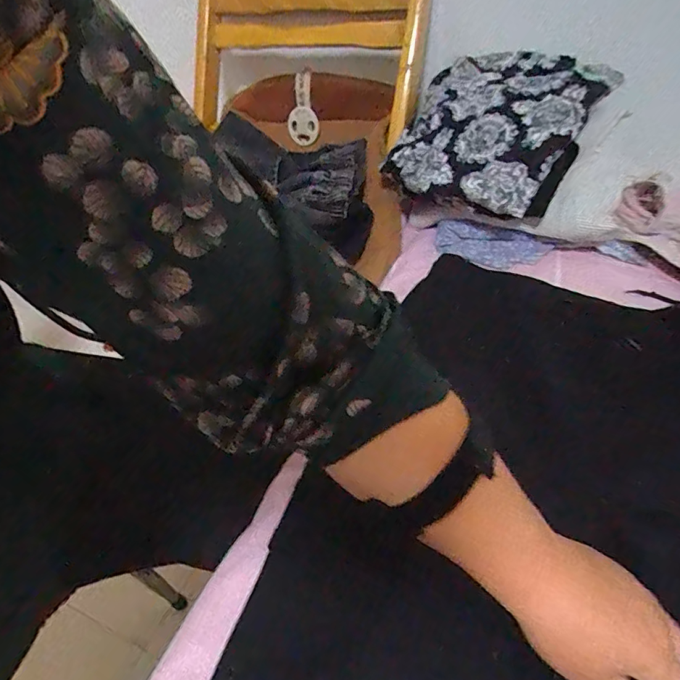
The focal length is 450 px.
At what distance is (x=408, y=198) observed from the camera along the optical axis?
2.110ft

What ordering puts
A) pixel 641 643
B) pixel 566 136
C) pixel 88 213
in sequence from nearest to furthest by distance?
pixel 88 213 < pixel 641 643 < pixel 566 136

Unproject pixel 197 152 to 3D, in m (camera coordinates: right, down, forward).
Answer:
(-0.051, -0.067, 0.161)

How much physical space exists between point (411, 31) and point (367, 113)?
0.163 m

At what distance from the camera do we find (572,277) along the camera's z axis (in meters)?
0.589

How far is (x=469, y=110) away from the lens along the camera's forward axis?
595 millimetres

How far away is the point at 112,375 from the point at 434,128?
504 mm

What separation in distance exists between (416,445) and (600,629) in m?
0.147

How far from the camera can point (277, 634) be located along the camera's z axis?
324 mm

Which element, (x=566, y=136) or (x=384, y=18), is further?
(x=384, y=18)

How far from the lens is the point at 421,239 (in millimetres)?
692

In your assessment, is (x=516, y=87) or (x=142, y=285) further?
(x=516, y=87)

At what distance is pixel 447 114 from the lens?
23.61 inches

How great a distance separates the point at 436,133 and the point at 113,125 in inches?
20.83

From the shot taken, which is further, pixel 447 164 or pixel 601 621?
pixel 447 164

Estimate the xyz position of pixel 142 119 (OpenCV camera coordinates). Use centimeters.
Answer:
(-6.4, -7.1, 14.6)

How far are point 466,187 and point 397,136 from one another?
14.6cm

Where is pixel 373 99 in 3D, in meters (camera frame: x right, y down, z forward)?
(0.056, -0.401, 0.750)

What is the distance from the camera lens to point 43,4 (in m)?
0.122

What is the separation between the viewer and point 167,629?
0.721 m

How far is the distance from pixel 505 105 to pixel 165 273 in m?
0.589

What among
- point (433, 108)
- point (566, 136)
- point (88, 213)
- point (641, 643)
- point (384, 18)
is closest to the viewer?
point (88, 213)

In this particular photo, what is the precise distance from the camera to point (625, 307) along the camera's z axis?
514 millimetres
